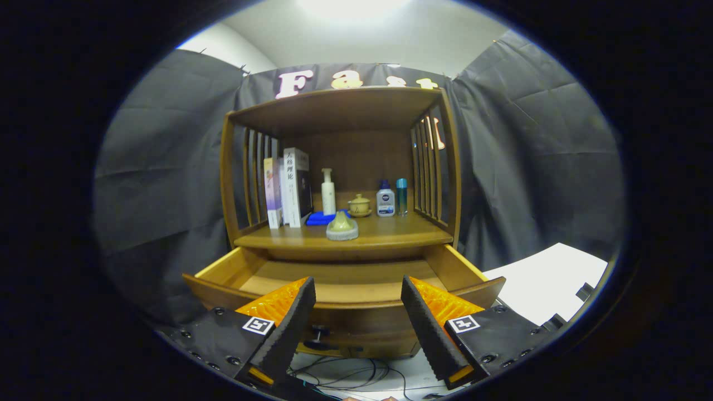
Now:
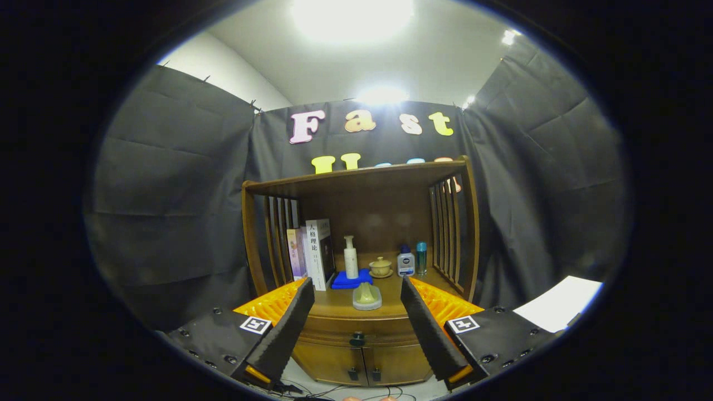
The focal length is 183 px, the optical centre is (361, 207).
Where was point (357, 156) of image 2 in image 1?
hidden
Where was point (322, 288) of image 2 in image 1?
[296, 224]
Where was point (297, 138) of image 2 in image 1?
[283, 94]
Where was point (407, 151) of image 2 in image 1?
hidden
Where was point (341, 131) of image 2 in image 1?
[327, 88]
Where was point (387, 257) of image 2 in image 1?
[367, 195]
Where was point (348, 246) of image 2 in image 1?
[326, 180]
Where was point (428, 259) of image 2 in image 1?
[409, 201]
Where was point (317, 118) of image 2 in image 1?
[304, 77]
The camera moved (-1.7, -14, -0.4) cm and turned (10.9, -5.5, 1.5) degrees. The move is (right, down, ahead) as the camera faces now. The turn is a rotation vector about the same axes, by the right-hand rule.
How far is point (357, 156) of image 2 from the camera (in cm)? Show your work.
Match in image 1: hidden, so can't triangulate
Depth by eye ≈ 128.7 cm
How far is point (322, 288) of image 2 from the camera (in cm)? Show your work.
Match in image 1: (296, 224)
Lens distortion: too large to triangulate
Depth by eye ≈ 52.5 cm
